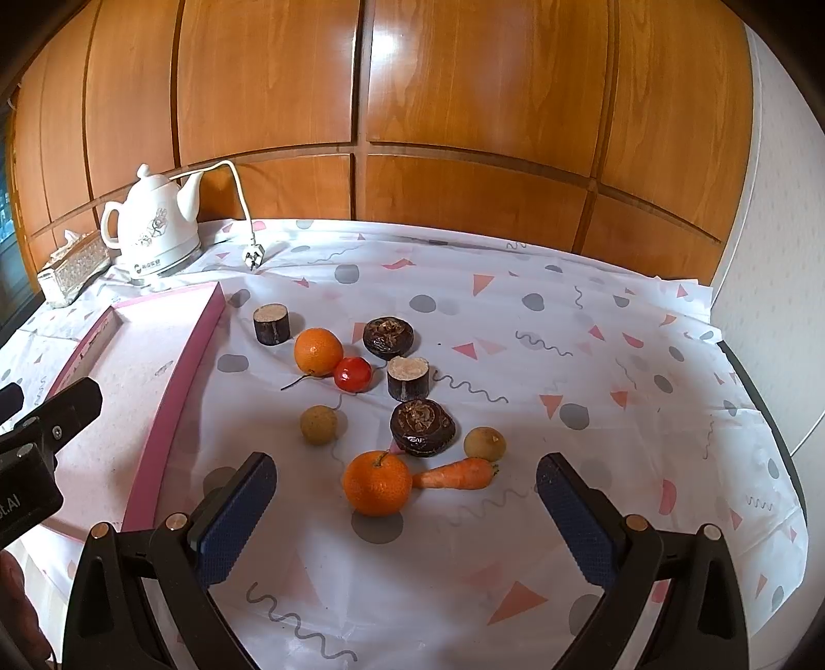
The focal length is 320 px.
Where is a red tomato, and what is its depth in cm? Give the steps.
Pixel: (353, 373)
Endpoints: (333, 375), (371, 375)
Span in pixels = 371 - 333 = 38 px
Actual span: about 2.9 cm
Distance = focal length * actual span / span in pixels = 320 * 2.9 / 38 = 24.4 cm
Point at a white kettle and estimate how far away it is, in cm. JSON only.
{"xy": [159, 213], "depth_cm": 33.6}
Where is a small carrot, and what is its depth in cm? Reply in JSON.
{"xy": [471, 473], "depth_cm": 18.5}
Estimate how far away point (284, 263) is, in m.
0.410
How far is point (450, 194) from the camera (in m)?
0.449
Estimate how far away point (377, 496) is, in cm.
15.9
